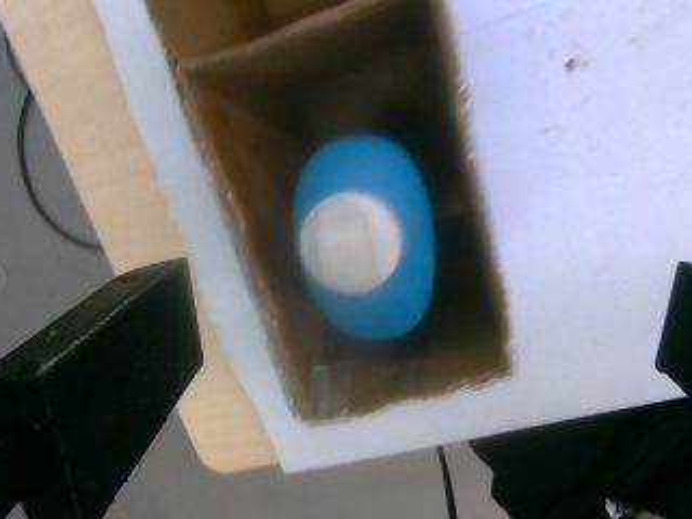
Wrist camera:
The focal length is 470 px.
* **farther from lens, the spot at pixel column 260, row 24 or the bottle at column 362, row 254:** The spot at pixel column 260, row 24.
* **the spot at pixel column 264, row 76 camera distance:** 22.4 centimetres.
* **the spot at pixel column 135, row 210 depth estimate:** 39.8 centimetres.
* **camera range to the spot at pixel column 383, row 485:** 121.2 centimetres.
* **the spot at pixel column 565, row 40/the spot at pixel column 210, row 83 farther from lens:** The spot at pixel column 565, row 40.
